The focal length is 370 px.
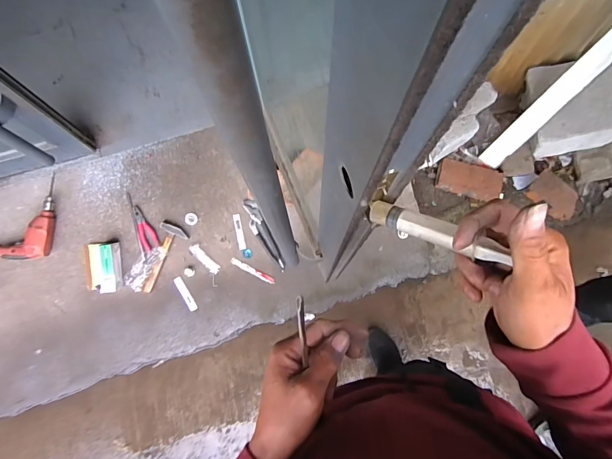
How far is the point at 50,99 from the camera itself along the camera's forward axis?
45.70 inches

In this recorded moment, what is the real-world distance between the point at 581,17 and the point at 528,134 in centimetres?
32.7

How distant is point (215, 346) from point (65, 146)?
2.484 feet

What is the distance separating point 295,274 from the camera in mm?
1210

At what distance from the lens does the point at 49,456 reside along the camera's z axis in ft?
3.457

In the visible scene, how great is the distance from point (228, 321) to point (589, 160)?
1306 mm

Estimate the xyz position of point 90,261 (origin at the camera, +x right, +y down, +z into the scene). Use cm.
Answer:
(-65.8, 9.6, 110.8)

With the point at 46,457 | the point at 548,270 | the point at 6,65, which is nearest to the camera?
the point at 548,270

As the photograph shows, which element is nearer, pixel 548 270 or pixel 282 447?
pixel 548 270

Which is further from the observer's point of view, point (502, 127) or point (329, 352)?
point (502, 127)

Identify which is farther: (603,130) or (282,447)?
(603,130)

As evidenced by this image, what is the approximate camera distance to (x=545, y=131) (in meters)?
1.165

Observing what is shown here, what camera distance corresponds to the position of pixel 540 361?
271 millimetres

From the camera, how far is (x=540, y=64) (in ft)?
3.927

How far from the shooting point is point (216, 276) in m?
1.186

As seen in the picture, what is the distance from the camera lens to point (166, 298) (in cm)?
116.8

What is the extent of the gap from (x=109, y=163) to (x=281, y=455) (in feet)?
3.668

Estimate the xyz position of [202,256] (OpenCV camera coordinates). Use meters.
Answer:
(-0.334, 0.086, 1.175)

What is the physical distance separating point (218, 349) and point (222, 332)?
56mm

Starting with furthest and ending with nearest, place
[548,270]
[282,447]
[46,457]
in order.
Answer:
[46,457] → [282,447] → [548,270]

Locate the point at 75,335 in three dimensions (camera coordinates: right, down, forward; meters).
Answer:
(-0.713, 0.327, 1.121)

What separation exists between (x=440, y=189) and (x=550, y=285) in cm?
111.7

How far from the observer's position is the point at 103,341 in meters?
1.129
